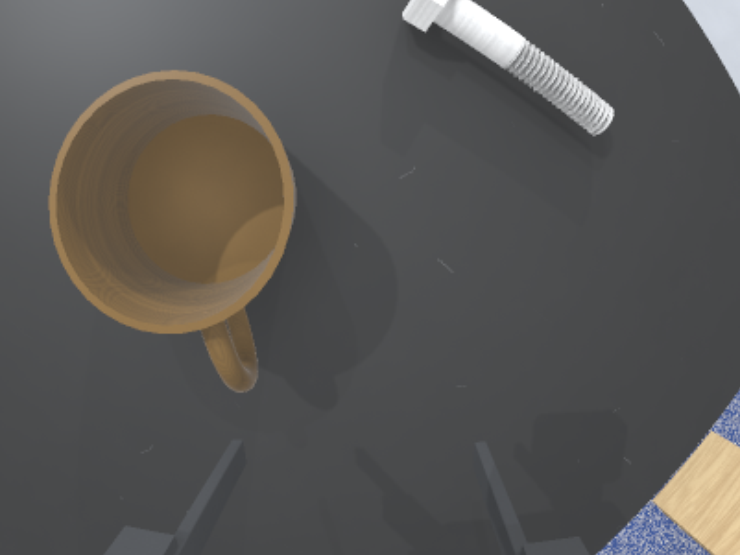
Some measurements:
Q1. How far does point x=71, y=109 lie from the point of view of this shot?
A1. The camera is 19.4 cm from point x=71, y=109.

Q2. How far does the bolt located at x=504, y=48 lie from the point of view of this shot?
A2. The camera is 19.8 cm from the bolt located at x=504, y=48.

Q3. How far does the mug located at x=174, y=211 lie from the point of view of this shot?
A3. The camera is 20.9 cm from the mug located at x=174, y=211.

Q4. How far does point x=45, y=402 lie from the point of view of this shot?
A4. The camera is 21.8 cm from point x=45, y=402.

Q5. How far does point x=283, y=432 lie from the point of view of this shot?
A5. The camera is 24.1 cm from point x=283, y=432.

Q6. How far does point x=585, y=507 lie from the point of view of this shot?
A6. The camera is 28.6 cm from point x=585, y=507.

